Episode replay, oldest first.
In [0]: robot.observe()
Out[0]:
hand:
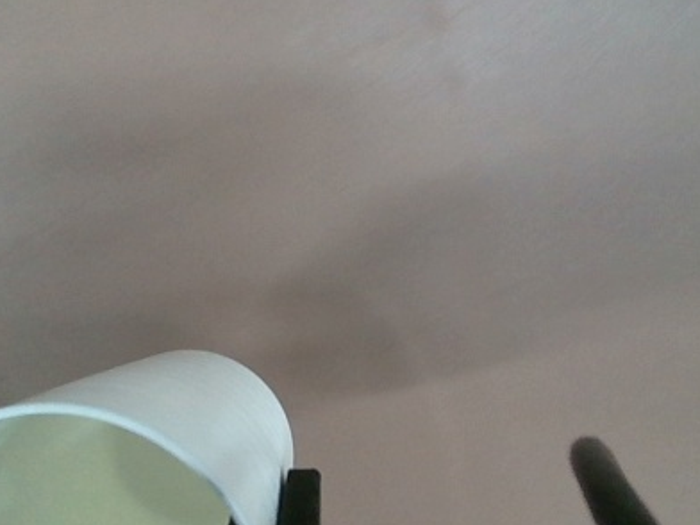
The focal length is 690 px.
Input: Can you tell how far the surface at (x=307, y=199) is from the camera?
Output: It's about 25.3 centimeters away.
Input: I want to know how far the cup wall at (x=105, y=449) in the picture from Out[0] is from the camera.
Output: I'd say 20.1 centimeters.
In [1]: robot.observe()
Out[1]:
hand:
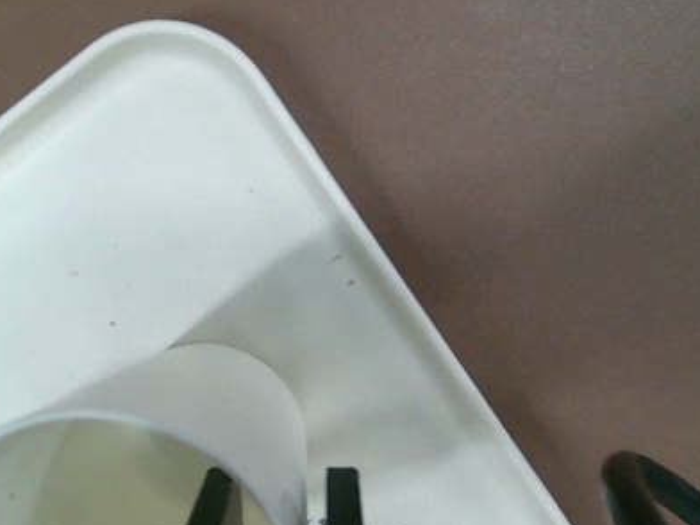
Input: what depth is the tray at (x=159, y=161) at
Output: I'd say 19.4 centimeters.
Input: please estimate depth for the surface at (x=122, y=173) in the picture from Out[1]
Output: About 19.5 centimeters.
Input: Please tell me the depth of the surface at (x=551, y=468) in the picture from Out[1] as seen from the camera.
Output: Maybe 20.6 centimeters.
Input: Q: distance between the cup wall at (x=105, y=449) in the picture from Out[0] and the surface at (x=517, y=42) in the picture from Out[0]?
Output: Estimated: 19.1 centimeters.
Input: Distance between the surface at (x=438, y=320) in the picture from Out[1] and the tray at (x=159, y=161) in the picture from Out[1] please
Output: Somewhere around 9.2 centimeters.
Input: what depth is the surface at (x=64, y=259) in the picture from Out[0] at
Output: The camera is 25.2 centimeters from the surface at (x=64, y=259) in the picture from Out[0].
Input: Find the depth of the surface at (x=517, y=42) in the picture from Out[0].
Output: It's roughly 24.4 centimeters from the lens.
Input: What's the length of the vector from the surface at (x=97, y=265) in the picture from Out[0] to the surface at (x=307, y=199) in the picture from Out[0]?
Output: Somewhere around 8.2 centimeters.
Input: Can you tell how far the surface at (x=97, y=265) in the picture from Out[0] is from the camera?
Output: I'd say 25.4 centimeters.
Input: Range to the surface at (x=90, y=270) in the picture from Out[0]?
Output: It's roughly 25.4 centimeters from the lens.
